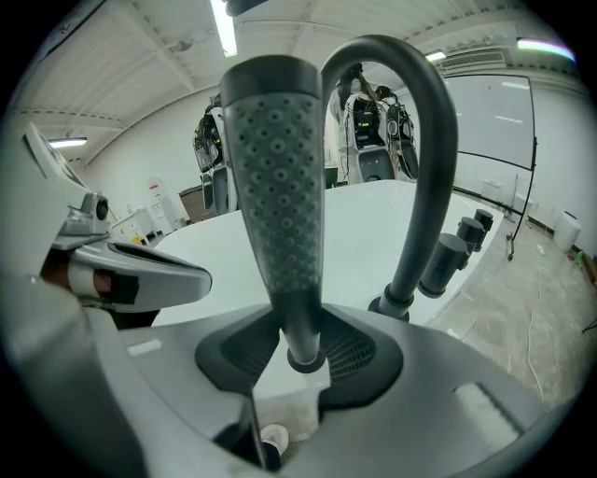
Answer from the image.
please estimate depth for the point at (x=201, y=151)
Options: 105.9 centimetres | 56.3 centimetres

105.9 centimetres

Is the point at (x=385, y=181) nearer than 40 centimetres to the camera or not?
Options: No | Yes

No

how far away is the point at (x=393, y=298) from the camera in this shot
Options: 26.0 centimetres | 12.8 centimetres | 6.3 centimetres | 3.1 centimetres

12.8 centimetres

Taking the point at (x=335, y=290) as the closer one, how much farther is the point at (x=350, y=255)?
Options: 4.5 centimetres | 6.6 centimetres | 14.4 centimetres | 9.8 centimetres

14.4 centimetres

Work out how far the point at (x=327, y=217) is from the camera's viewpoint.
Options: 78.1 centimetres | 121.2 centimetres

78.1 centimetres

